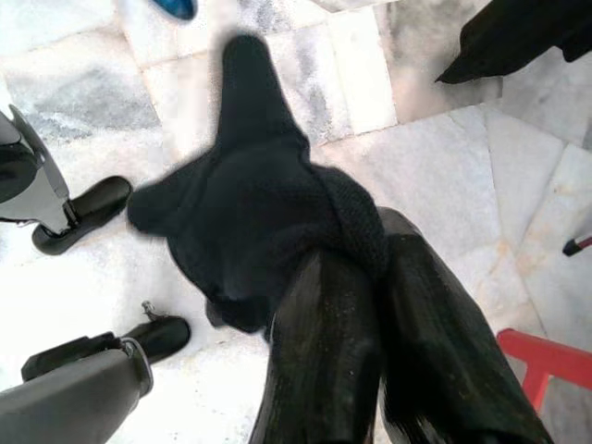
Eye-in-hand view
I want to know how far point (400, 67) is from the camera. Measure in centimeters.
Roughly 85.0 cm.
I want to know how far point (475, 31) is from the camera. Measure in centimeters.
Roughly 74.1 cm.
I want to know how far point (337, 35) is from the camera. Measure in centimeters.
Roughly 83.8 cm.
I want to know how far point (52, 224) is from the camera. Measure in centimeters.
Roughly 57.6 cm.
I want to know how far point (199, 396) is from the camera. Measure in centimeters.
Roughly 66.6 cm.
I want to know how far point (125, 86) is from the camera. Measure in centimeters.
Roughly 74.6 cm.
